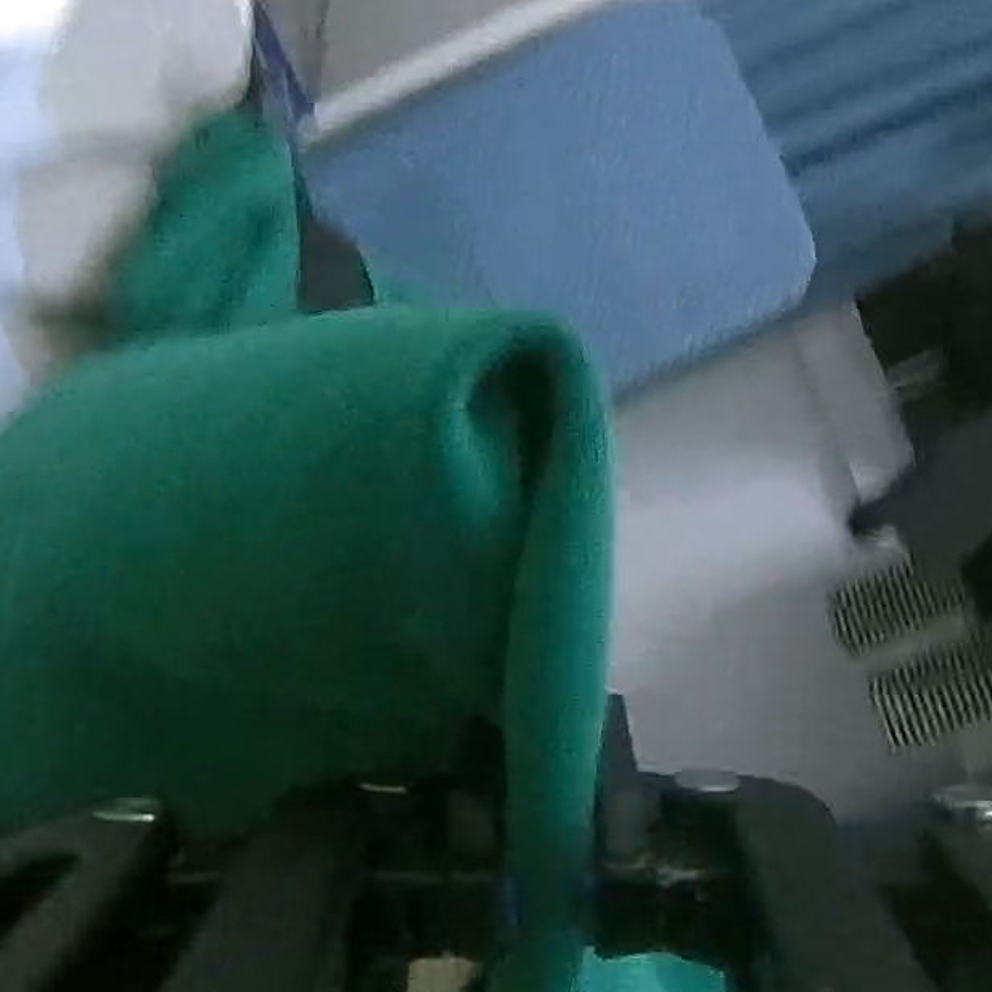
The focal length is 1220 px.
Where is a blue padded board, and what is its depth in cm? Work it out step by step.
Pixel: (602, 177)
Opposite edges: (494, 63), (641, 383)
Span in the image = √((641 − 494)² + (383 − 63)²) = 352 px
Physical span ≈ 36.7 cm
Depth = focal length × physical span / span in the image = 1220 × 36.7 / 352 = 127.2 cm
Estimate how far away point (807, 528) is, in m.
2.23
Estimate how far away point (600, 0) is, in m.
1.20
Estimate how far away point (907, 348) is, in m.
1.90
